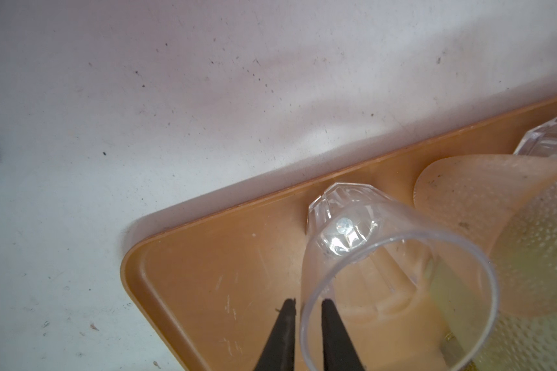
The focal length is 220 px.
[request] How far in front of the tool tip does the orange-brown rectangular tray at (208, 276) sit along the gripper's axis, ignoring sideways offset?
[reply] 2.7 in
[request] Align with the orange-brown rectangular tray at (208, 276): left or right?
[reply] Left
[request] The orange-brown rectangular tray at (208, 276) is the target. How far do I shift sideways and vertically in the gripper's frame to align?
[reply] 3.1 in to the left, 2.0 in down
